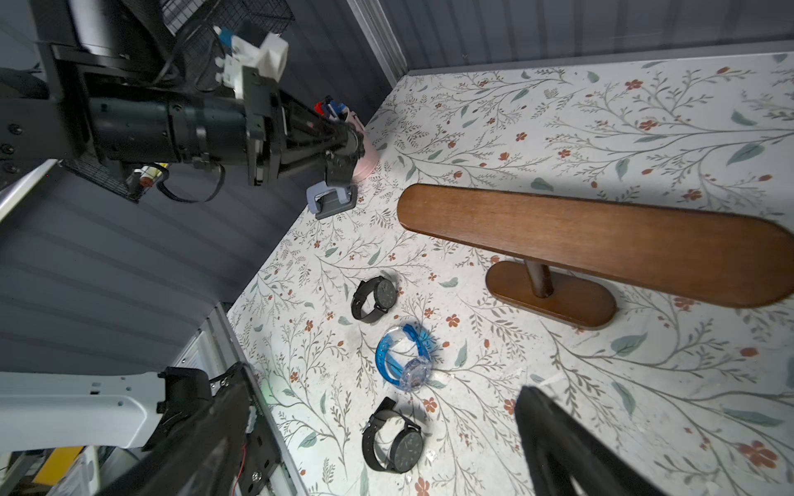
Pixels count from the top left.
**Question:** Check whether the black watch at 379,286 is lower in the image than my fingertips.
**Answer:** No.

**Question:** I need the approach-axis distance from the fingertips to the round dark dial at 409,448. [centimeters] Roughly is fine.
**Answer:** About 11 centimeters.

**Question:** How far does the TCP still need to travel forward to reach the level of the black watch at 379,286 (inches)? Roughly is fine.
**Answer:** About 11 inches.

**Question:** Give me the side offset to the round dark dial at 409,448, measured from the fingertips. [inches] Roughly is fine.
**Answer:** 1 inch right.

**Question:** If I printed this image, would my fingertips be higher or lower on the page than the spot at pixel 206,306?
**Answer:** The fingertips are lower in the image.

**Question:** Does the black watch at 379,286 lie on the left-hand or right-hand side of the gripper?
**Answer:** Left.

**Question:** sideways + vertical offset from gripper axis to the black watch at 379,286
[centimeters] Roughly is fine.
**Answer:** Move 1 centimeter to the left and 14 centimeters down.

